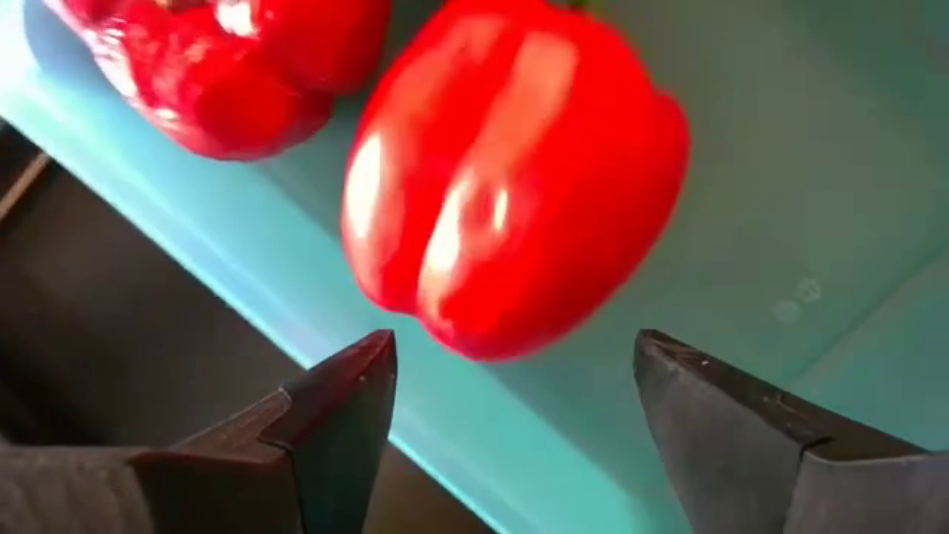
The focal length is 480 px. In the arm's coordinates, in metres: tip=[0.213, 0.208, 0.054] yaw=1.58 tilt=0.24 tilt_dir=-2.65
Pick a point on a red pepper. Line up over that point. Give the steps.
Red pepper: at (510, 162)
Going straight down, the gripper lands at: (522, 354)
Error right in the picture: about -0.003 m
Error up in the picture: about 0.042 m
Picture right, in the arm's axes = (cos(yaw), sin(yaw)) = (cos(1.58), sin(1.58)) = (-0.009, 1.000)
Picture up, in the arm's axes = (-sin(yaw), cos(yaw)) = (-1.000, -0.009)
Move = error right * picture right + error up * picture up = -0.003 * (-0.009, 1.000) + 0.042 * (-1.000, -0.009) = (-0.042, -0.003) m
New position = tip + move = (0.213, 0.208) + (-0.042, -0.003) = (0.171, 0.205) m
Distance to move = sqrt((-0.042)^2 + (-0.003)^2) = 0.042 m
Lined up before moving (within 0.02 m)? 0.042 >= 0.02, so no
